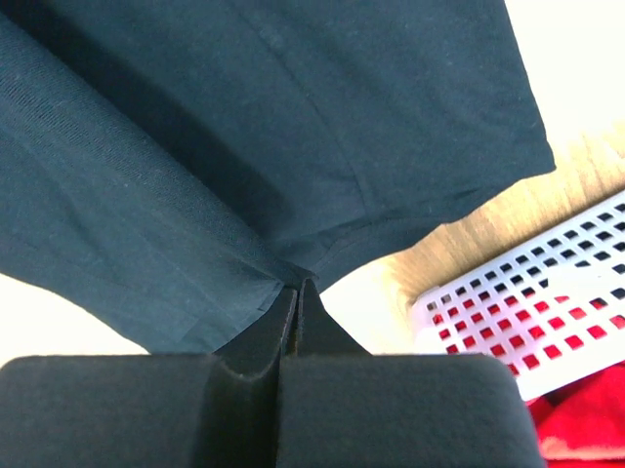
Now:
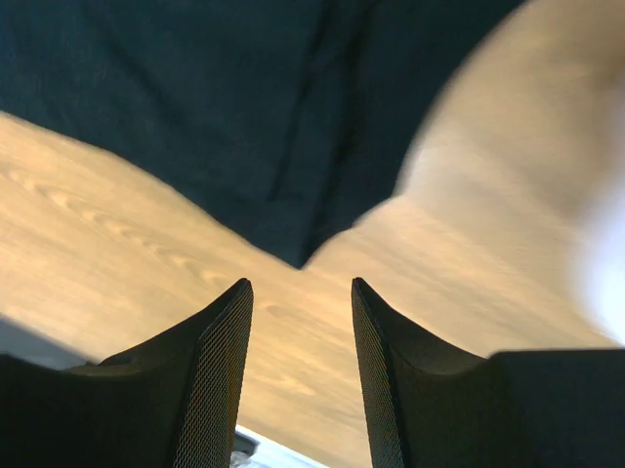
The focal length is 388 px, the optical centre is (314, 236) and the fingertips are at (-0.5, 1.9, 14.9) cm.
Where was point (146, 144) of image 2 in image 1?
[68, 273]
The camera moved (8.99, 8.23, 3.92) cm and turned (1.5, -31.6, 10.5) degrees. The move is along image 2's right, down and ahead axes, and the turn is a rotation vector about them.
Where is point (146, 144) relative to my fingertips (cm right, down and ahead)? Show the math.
Match in image 1: (68, 273)
Lens distortion: small
Without the rotation = (68, 273) rotated by (-1.5, 31.6, -10.5) degrees = (317, 297)
Shift in x = 317 - 146 = 171 px
Pixels from centre = 317 - 314 = 3 px
Depth = (focal length * move right - pixels from centre * move ahead) / shift = (388 * 8.99 - 3 * 3.92) / 171 = (3488.12 - 11.76) / 171 = 3476.36 / 171 = 20.3 cm
Right of the camera = (x - centre x) * depth / focal length = (146 - 314) * 20.3 / 388 = -8.8 cm
Down from the camera = (y - centre y) * depth / focal length = (144 - 236) * 20.3 / 388 = -4.8 cm
Offset = (right, down, depth) - fingertips = (-8.8, -4.8, 20.3) - (-0.5, 1.9, 14.9) = (-8.3, -6.7, 5.4) cm
Would the fingertips close on that exact spot? no
